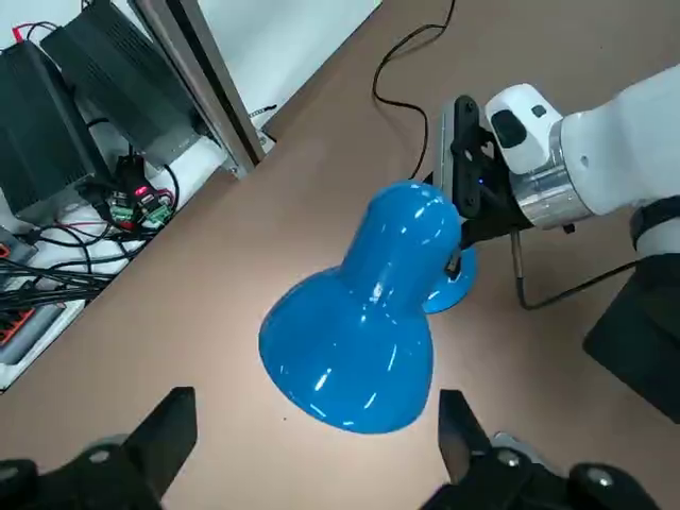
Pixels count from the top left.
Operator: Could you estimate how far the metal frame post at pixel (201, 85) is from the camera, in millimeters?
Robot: I'd estimate 392 mm.
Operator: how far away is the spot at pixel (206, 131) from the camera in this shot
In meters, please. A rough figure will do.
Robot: 0.60 m from the camera.
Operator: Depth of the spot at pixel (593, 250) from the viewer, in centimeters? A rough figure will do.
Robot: The camera is 54 cm from the spot at pixel (593, 250).
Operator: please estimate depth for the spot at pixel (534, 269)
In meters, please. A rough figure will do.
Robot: I'd say 0.54 m.
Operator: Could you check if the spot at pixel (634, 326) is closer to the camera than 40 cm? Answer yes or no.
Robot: No.
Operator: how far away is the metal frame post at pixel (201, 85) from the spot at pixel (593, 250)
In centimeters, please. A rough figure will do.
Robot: They're about 51 cm apart.
